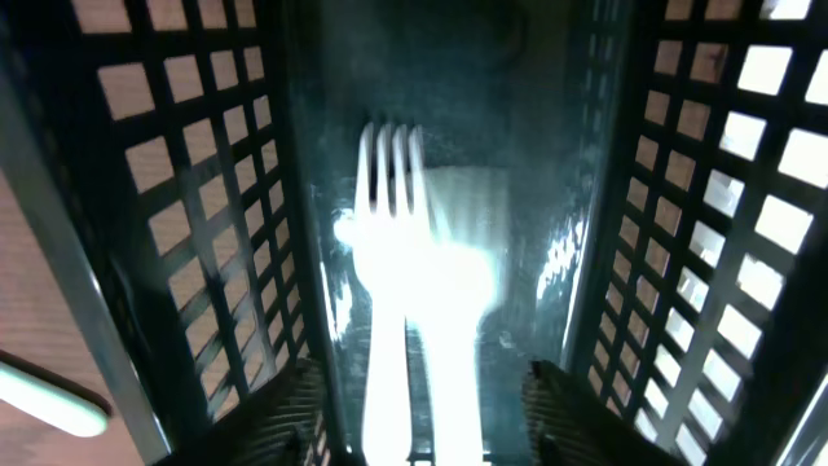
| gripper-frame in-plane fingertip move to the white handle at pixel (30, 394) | 17 cm left / 8 cm down |
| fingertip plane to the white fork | 6 cm |
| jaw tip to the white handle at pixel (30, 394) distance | 20 cm |
